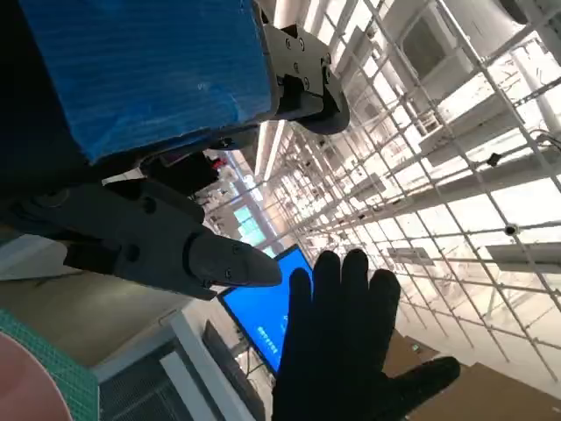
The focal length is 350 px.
**If I'm looking through this camera, how far away is the bowl seen at (22, 387)? [m]**
About 0.296 m.

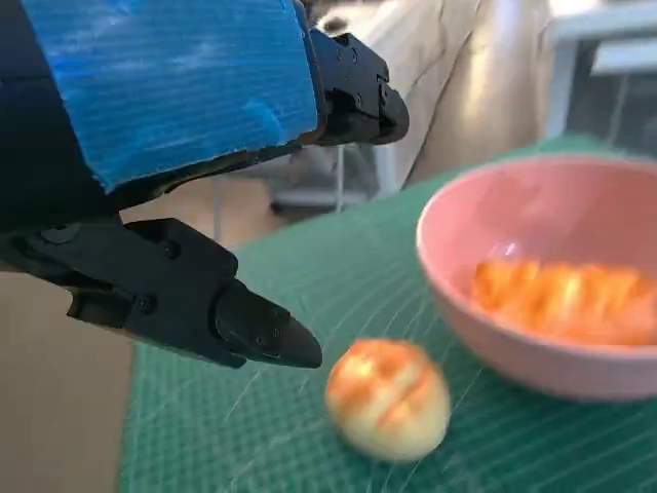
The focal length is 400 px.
**If I'm looking through this camera, how far away is the point at (383, 342)? [m]**
About 0.263 m.

